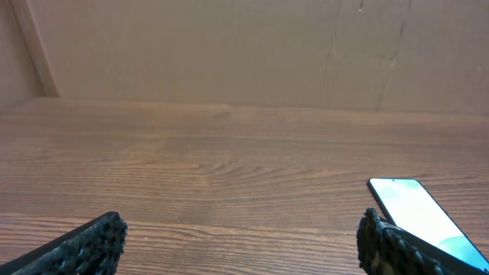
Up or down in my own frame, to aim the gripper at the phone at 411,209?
down
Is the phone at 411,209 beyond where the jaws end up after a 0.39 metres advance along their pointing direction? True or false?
false
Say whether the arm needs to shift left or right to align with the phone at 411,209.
right
